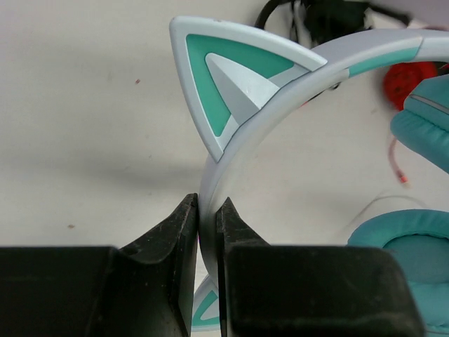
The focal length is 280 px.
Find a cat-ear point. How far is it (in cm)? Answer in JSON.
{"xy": [231, 84], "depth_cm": 9.8}
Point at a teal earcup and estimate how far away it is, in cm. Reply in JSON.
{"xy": [414, 246], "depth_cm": 17.4}
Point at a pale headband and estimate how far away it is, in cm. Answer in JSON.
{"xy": [245, 155], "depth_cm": 11.0}
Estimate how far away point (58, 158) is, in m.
0.35
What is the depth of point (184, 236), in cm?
9.1
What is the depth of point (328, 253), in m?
0.03
